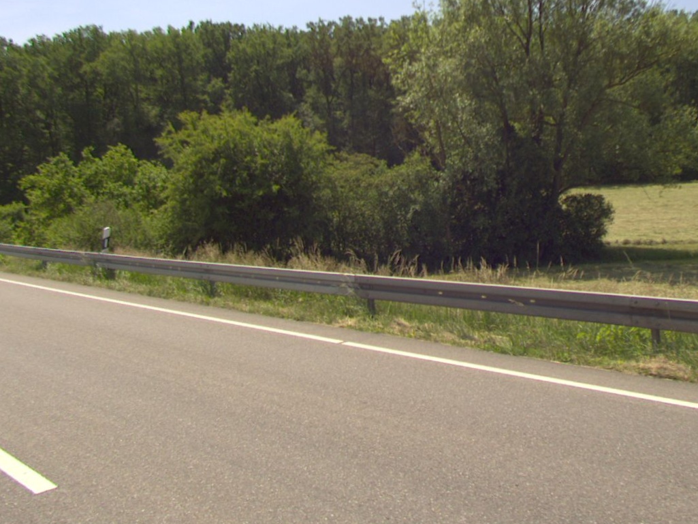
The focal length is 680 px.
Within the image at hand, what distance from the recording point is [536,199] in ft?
92.9

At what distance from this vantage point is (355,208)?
2868 centimetres

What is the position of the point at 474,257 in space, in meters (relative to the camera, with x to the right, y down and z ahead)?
(5.41, -0.18, 28.98)

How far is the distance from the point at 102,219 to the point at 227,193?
5.50m

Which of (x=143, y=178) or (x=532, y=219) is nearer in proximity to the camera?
(x=532, y=219)

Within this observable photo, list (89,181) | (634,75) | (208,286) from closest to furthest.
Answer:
1. (208,286)
2. (634,75)
3. (89,181)

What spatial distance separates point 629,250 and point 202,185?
19011 millimetres

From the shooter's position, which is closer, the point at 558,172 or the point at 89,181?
the point at 558,172

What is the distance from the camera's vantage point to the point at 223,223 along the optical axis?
24.6 metres

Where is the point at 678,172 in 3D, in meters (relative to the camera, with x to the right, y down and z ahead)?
(15.36, -4.01, 30.30)

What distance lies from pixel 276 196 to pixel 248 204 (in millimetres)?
2588

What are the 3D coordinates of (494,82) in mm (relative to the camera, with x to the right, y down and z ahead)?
(6965, -8324, 31478)

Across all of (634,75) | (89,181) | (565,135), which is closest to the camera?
(634,75)

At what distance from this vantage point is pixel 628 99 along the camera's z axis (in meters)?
29.3

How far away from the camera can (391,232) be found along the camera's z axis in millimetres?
28424

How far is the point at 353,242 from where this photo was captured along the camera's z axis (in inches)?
1146

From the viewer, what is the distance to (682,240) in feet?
109

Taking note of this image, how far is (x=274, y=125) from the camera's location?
91.6 feet

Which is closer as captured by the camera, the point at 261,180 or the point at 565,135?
the point at 261,180

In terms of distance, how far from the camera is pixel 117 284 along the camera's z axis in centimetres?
1467

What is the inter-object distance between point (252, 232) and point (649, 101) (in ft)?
54.5

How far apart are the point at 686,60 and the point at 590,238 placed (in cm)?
826

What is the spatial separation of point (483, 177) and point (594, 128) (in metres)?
5.76
